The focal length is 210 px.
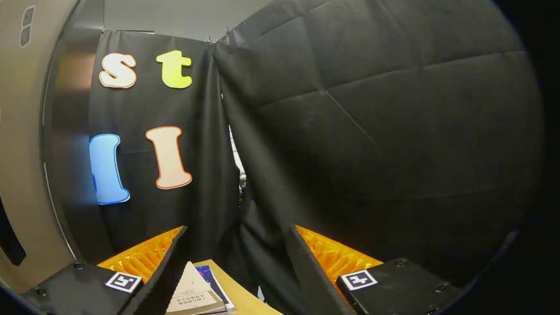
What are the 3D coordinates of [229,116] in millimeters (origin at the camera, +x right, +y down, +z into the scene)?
(-247, -230, 965)

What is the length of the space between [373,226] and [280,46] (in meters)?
0.78

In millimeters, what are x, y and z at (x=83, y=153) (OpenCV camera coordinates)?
(-499, 3, 346)

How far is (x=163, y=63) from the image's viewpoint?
2.690 ft

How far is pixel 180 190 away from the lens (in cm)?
81.8

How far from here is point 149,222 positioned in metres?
0.68

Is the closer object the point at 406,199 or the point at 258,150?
the point at 406,199

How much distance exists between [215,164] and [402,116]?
2.672ft

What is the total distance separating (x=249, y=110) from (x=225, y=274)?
798 mm

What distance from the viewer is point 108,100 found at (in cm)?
60.3

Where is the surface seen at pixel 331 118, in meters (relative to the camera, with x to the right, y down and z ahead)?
(0.159, -0.130, 0.598)

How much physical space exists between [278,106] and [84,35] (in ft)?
2.22

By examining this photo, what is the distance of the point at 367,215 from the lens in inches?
21.81

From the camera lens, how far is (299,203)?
2.407 ft

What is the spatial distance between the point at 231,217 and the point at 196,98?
0.71m

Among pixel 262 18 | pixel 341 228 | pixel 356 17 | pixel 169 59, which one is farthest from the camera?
pixel 169 59

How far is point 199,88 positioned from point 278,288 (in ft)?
4.09

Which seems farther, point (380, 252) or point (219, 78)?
point (219, 78)

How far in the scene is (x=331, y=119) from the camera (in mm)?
597

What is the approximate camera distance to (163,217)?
2.419 ft

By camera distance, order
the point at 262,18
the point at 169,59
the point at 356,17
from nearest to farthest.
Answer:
the point at 356,17 → the point at 262,18 → the point at 169,59

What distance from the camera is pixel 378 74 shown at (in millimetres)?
471

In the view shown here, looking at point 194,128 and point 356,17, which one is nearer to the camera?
point 356,17
